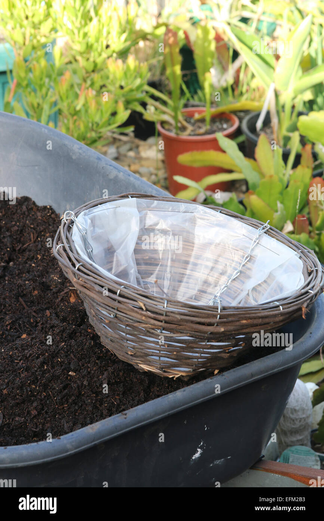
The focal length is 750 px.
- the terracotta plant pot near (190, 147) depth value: 1.73 metres
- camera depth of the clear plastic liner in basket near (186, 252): 1.11 metres
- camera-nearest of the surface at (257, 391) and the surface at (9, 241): the surface at (257, 391)
